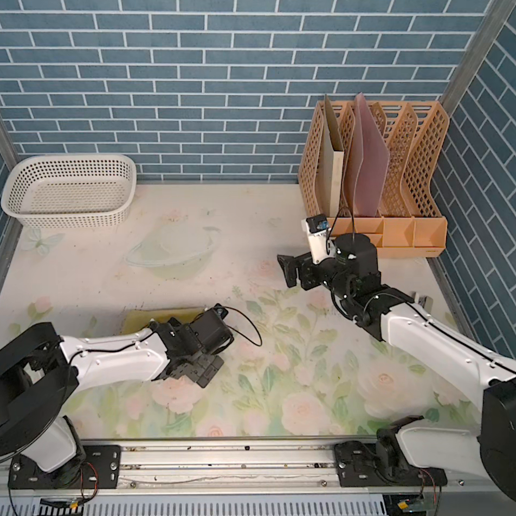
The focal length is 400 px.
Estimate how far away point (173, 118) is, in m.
1.09
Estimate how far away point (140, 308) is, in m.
0.97
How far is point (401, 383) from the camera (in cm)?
86.8
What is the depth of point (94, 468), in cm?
74.4
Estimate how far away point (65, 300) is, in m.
0.97
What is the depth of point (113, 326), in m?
0.94
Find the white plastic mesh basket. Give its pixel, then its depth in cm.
(46, 192), 120.5 cm
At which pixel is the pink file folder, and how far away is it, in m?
(367, 155), 0.937 m
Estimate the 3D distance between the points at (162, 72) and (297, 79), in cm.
33.7
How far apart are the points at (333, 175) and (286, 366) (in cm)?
44.4
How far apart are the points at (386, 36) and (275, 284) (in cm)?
64.5
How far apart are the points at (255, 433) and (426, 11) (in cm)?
97.0
